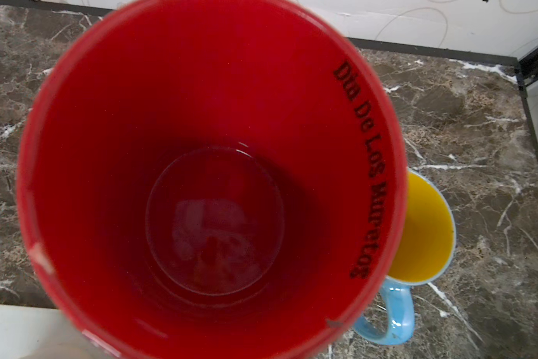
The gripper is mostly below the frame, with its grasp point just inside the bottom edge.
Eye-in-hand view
required lateral move for the blue mug at (423, 233)	right
jaw tips to the blue mug at (423, 233) forward along the gripper's axis	12.0cm
